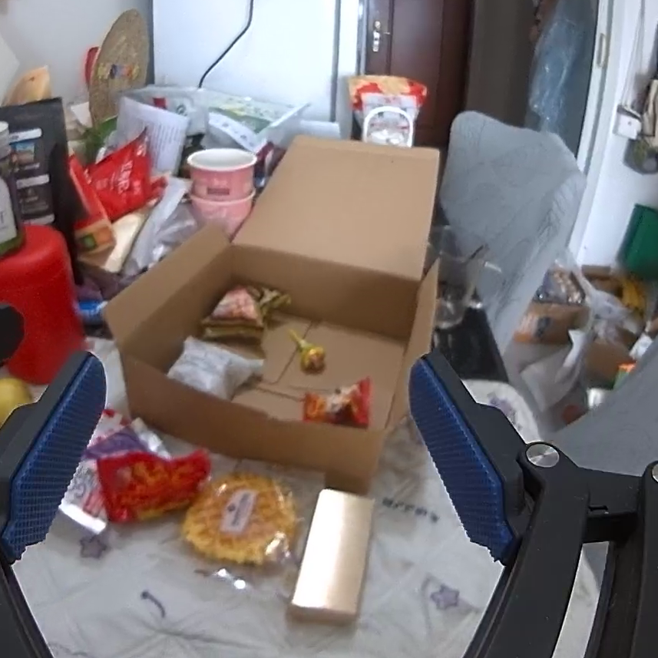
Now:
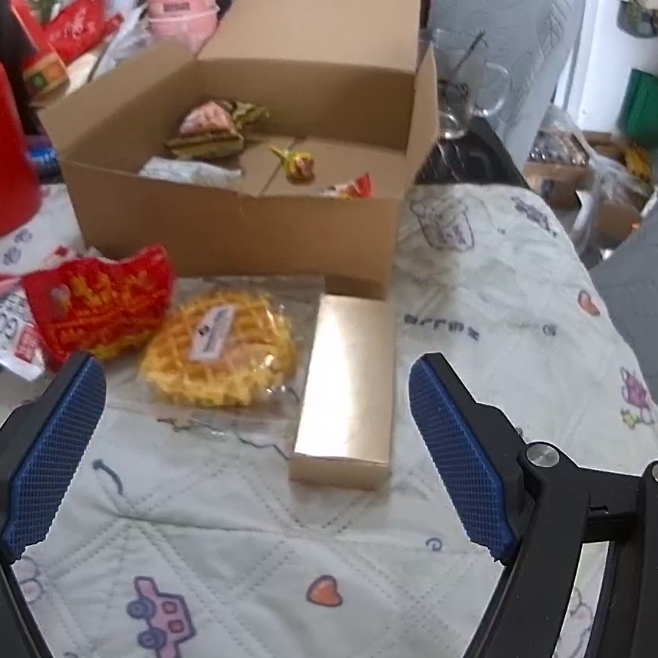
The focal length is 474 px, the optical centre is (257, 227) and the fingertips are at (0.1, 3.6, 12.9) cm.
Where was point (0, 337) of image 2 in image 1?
[70, 494]
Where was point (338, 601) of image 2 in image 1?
out of view
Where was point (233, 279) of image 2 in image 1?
[253, 463]
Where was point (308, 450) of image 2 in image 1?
[300, 601]
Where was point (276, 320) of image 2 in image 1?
[286, 502]
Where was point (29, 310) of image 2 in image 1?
[97, 479]
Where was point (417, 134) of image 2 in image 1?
[416, 339]
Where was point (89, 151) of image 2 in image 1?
[138, 342]
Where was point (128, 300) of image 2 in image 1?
[175, 480]
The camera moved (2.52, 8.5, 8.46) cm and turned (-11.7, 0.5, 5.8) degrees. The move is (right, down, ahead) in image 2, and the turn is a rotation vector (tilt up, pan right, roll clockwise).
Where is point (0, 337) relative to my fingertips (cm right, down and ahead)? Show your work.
Same point in image 1: (70, 494)
Lens distortion: significant, but it mostly cancels in the depth
Without the rotation = (70, 494) rotated by (11.7, -0.5, -5.8) degrees = (103, 395)
Shift in x = 103 - 0 = 103 px
Pixels from centre = 103 - 257 = -154 px
Depth = (focal length * move right - pixels from centre * move ahead) / shift = (474 * 2.52 - (-154) * 8.46) / 103 = (1194.48 - (-1302.84)) / 103 = 2497.32 / 103 = 24.2 cm
Right of the camera: about -15.0 cm
Down from the camera: about 6.4 cm
Offset = (right, down, depth) - fingertips = (-15.0, 6.4, 24.2) - (0.1, 3.6, 12.9) = (-15.1, 2.8, 11.3) cm
Would the fingertips close on that exact spot? no
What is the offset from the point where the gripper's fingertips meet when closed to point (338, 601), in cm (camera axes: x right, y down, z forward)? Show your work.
Same point in image 1: out of view, so can't triangulate
Depth by eye: about 15.6 cm
Right of the camera: about 3.5 cm
Down from the camera: about 16.2 cm
Offset = (right, down, depth) - fingertips = (3.5, 16.2, 15.6) - (0.1, 3.6, 12.9) = (3.4, 12.6, 2.7) cm
Would the fingertips close on that exact spot? no
